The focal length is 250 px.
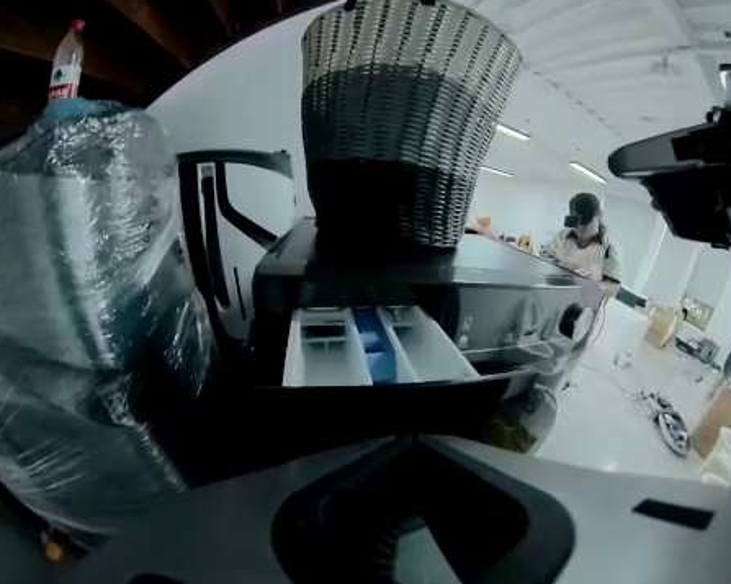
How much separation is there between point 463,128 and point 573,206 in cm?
121.2

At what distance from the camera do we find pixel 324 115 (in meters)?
0.380

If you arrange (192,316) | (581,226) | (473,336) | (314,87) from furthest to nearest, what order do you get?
(581,226), (192,316), (314,87), (473,336)

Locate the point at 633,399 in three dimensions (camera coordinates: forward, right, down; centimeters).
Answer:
(141.3, 258.6, 104.6)

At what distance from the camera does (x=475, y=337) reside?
295 mm

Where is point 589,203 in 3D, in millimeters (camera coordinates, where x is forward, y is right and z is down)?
(959, 1169, -507)

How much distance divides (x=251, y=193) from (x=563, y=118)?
13.144 ft

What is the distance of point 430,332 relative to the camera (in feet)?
0.774

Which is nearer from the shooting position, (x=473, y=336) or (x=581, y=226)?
(x=473, y=336)

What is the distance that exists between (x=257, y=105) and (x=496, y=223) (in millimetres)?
5942

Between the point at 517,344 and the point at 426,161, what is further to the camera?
the point at 426,161

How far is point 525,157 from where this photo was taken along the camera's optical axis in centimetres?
424.4

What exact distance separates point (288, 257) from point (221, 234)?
887mm

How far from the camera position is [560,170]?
4307 mm

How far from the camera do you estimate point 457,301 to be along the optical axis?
0.272m

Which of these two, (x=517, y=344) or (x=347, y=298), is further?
(x=517, y=344)

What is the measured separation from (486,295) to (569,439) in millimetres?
1935

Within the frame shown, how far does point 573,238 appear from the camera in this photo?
1.116m

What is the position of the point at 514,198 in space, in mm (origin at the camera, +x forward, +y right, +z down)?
(5391, 3697, -2471)

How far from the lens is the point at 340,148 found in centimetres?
38.2

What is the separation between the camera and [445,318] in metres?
0.278

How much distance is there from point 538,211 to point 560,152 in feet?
6.651

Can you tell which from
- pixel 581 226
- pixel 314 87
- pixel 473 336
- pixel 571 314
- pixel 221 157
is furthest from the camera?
pixel 581 226
